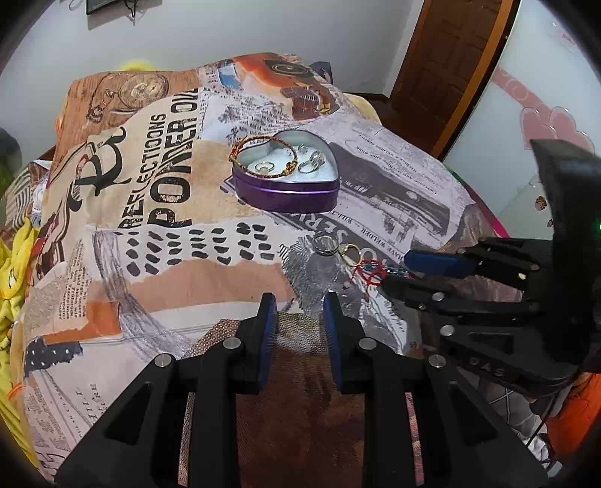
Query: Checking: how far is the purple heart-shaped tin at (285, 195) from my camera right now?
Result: About 19.1 centimeters from the camera.
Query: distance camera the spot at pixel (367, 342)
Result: Estimated at 7.8 centimeters.
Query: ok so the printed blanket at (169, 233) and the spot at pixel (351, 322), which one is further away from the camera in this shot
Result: The farther one is the printed blanket at (169, 233).
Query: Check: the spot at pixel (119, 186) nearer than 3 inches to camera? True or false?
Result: false
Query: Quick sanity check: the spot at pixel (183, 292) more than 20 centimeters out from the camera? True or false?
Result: false
